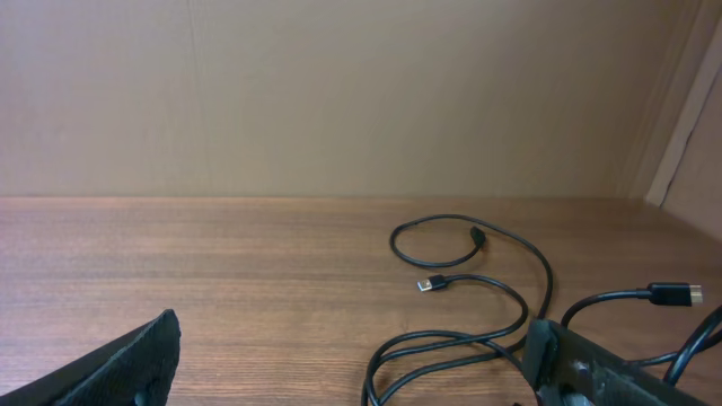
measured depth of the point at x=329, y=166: 625 mm
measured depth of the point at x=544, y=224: 564 mm
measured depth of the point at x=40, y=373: 301 mm
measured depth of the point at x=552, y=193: 660 mm
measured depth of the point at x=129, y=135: 590 mm
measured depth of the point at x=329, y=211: 590 mm
